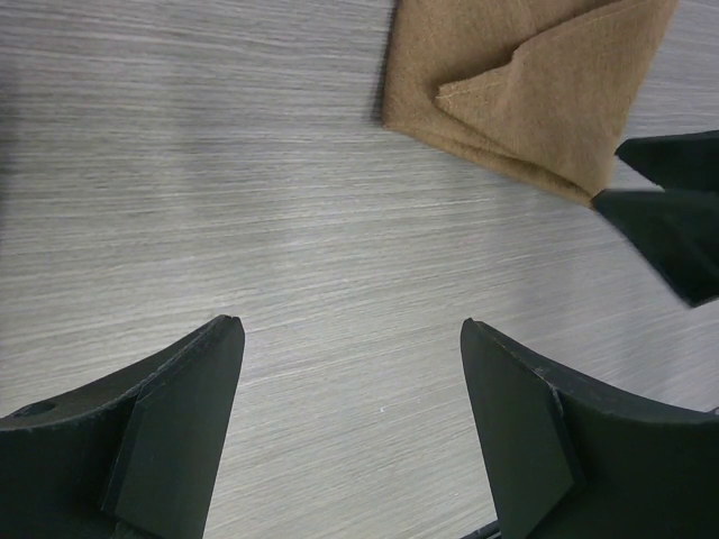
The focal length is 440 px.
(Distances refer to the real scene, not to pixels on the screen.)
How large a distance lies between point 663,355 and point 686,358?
6.4 cm

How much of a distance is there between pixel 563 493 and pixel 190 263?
0.220 metres

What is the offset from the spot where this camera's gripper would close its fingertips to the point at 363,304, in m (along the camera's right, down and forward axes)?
(0.005, 0.005, 0.161)

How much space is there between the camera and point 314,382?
30.7 centimetres

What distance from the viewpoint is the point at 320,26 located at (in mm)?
249

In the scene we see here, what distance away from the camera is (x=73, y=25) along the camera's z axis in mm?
197

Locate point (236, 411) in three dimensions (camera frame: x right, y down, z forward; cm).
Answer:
(-8.0, 9.0, 28.4)

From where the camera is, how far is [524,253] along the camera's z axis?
37.5cm

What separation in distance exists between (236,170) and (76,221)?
84 millimetres

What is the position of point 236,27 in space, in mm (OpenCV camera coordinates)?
(-65, -128, 229)

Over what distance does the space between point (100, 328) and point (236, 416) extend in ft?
0.328

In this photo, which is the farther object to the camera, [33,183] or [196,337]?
[33,183]

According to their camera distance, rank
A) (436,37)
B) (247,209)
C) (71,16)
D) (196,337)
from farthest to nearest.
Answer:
(436,37), (247,209), (71,16), (196,337)

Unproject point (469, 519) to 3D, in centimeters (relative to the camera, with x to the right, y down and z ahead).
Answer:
(10.7, 24.5, 43.3)

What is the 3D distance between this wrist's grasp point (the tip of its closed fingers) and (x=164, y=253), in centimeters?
14.0

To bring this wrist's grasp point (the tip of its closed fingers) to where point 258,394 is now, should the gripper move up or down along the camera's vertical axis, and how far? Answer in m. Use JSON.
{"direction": "down", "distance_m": 0.062}

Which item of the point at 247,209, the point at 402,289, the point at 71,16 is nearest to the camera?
the point at 71,16

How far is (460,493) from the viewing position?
41.5 centimetres

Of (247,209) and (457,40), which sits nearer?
(247,209)

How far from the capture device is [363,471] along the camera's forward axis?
0.350 metres

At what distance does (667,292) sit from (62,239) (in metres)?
0.583

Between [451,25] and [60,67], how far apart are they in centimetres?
22.2

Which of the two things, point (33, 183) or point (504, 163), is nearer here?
point (33, 183)

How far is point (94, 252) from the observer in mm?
224

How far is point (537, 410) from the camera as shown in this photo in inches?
3.43

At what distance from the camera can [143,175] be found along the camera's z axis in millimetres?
226

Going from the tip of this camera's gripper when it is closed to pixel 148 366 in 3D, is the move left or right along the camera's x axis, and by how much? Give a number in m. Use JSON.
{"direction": "left", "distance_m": 0.043}
